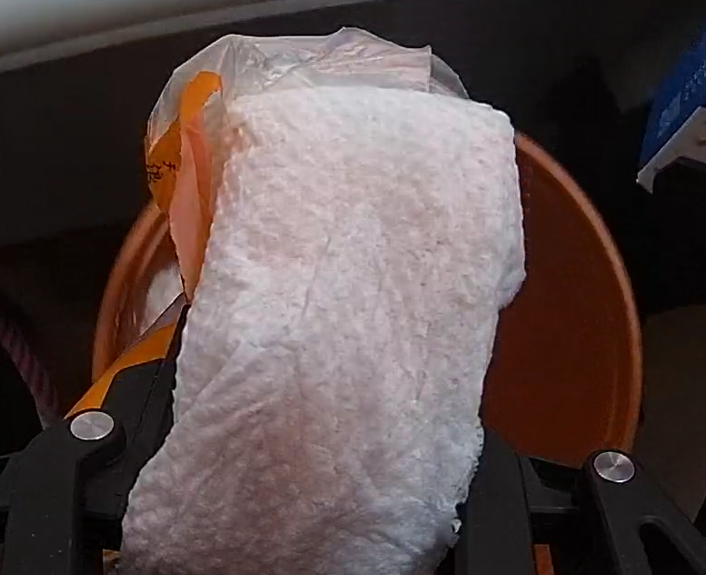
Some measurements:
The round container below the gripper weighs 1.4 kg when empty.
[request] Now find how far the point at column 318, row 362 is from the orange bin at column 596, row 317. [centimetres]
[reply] 23 centimeters
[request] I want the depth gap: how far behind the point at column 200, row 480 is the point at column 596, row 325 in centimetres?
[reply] 19 centimeters
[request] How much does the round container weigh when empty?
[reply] It weighs 1.4 kg when empty.
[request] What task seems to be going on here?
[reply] The gripper seems to be dropping a white sheet and some packaging into a bin, or lifting them out of it.
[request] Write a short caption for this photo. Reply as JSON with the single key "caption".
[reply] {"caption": "A gripper holding soft white material above a round container"}
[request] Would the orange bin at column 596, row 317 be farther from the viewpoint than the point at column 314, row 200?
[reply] Yes
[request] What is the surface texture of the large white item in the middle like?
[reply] Bumpy and slightly wrinkled
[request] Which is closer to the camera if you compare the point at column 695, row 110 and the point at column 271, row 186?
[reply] The point at column 271, row 186
